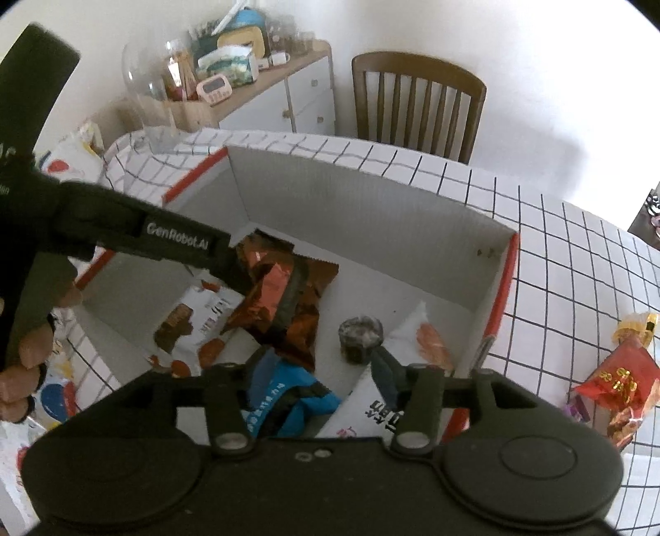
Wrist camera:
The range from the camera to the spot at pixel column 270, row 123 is 68.1 cm.
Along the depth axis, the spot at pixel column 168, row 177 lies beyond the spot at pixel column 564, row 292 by 18.5 cm.
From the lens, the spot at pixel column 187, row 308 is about 25.2 cm away.
